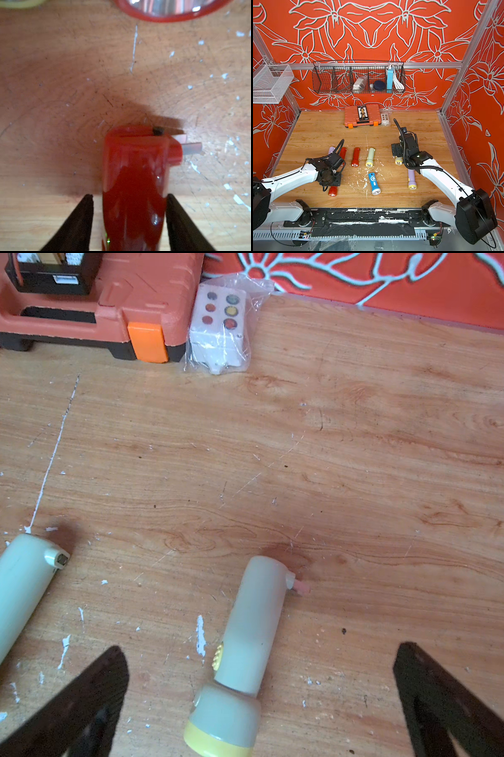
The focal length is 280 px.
The remaining forward travel before the fingers are even with the pale flashlight near <252, 623> is eighty-two millimetres.
The lateral offset of the pale flashlight near <252, 623> from the gripper fingertips is eight millimetres to the left.
